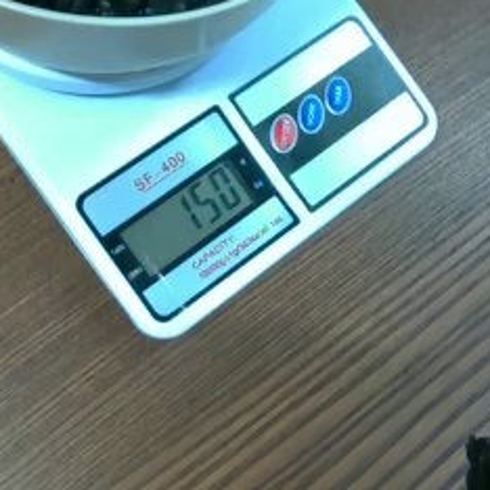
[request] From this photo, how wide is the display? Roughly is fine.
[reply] Somewhere near 2 centimetres.
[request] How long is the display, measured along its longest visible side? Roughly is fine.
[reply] 5 centimetres end to end.
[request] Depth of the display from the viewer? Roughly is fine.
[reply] About 25 centimetres from the camera.
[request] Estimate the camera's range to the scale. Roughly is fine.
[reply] 25 centimetres, roughly.
